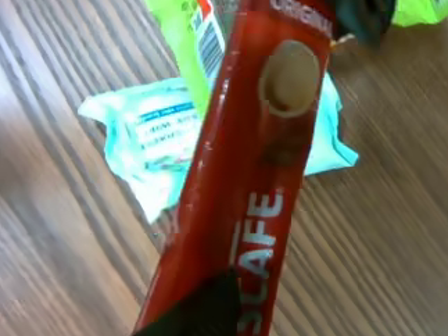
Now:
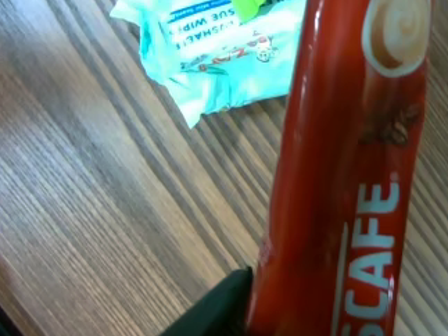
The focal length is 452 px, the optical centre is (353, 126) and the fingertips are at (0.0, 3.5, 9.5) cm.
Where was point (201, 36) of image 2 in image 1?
[165, 139]
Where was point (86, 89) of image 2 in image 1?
[48, 180]
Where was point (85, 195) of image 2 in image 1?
[37, 285]
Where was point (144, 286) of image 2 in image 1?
out of view
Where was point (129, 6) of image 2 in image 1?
[98, 105]
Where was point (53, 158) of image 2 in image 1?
[7, 249]
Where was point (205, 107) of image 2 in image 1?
[167, 203]
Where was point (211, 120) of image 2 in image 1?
[171, 211]
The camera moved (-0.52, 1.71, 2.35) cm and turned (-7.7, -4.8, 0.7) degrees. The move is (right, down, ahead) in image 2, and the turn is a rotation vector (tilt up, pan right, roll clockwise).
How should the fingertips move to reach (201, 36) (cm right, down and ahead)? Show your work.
Match in image 1: (165, 139)
Lens distortion: small
Corrected for the turn = (165, 139) rotated by (7.7, 4.8, -0.7) degrees = (207, 81)
Shift in y = 81 - 36 = 45 px
Pixels from centre = 81 - 126 = -45 px
Depth = (focal length * move down - pixels from centre * move ahead) / shift = (452 * 1.71 - (-45) * 2.35) / 45 = (772.92 - (-105.75)) / 45 = 878.67 / 45 = 19.5 cm
Right of the camera = (x - centre x) * depth / focal length = (201 - 353) * 19.5 / 452 = -6.6 cm
Down from the camera = (y - centre y) * depth / focal length = (36 - 126) * 19.5 / 452 = -3.9 cm
From the fingertips = (right, down, depth) - fingertips = (-6.6, -3.9, 19.5) - (0.0, 3.5, 9.5) = (-6.6, -7.4, 10.0) cm
Would the fingertips close on that exact spot? no
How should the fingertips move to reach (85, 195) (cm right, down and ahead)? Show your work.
Match in image 1: (37, 285)
Lens distortion: small, but the point shifts too little to triangulate reliably
Estimated depth ~ 23.6 cm
Right of the camera ~ -14.2 cm
Down from the camera ~ 3.6 cm
From the fingertips = (right, down, depth) - fingertips = (-14.2, 3.6, 23.6) - (0.0, 3.5, 9.5) = (-14.2, 0.1, 14.1) cm
Would the fingertips close on that exact spot? no
